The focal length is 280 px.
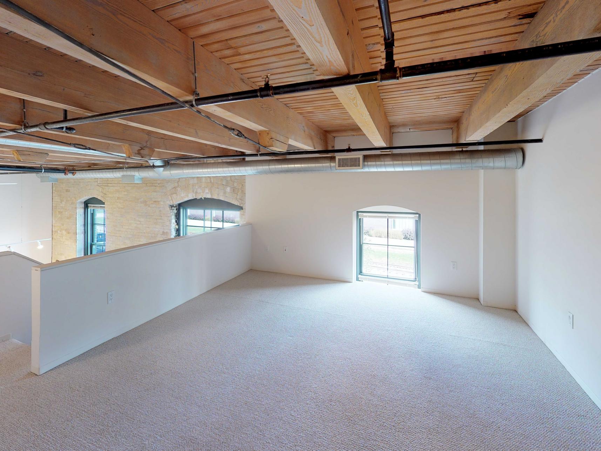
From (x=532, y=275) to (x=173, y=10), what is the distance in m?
4.20

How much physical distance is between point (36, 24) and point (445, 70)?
4.71 ft

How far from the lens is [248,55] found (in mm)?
1723

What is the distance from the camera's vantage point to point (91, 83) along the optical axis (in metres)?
1.82

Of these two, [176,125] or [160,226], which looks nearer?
[176,125]

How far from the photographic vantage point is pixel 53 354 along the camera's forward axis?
2553mm

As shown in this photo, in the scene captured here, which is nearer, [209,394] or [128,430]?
[128,430]

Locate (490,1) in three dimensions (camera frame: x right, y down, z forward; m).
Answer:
(0.88, -1.04, 1.33)

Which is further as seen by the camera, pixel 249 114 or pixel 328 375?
pixel 328 375

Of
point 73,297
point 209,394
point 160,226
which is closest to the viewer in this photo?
point 209,394

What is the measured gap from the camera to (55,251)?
759cm

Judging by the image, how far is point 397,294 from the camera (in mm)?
4479

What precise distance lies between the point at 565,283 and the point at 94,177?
24.2ft

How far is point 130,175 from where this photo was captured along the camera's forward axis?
17.2 ft

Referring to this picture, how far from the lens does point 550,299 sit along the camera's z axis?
294 centimetres

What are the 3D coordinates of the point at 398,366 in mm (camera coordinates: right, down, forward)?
(916, 1340, 2687)

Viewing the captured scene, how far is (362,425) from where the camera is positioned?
1.99 metres

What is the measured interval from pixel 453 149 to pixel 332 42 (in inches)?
137

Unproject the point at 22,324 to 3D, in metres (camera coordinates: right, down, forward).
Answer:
(-3.45, 1.23, 3.38)

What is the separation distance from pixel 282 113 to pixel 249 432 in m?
2.62

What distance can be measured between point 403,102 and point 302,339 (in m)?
2.69

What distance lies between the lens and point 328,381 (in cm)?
245

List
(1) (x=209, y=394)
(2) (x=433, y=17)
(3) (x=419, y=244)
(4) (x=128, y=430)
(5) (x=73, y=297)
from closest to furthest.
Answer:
(2) (x=433, y=17) → (4) (x=128, y=430) → (1) (x=209, y=394) → (5) (x=73, y=297) → (3) (x=419, y=244)
